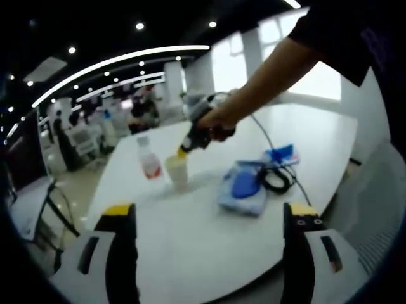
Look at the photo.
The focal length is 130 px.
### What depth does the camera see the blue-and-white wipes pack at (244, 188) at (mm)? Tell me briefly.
Looks like 337 mm.

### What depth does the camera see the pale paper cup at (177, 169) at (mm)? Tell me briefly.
Looks like 359 mm.

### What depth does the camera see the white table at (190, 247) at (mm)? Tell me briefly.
Looks like 208 mm.

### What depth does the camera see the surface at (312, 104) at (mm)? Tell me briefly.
Looks like 1800 mm.

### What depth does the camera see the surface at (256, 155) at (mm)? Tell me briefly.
Looks like 511 mm.

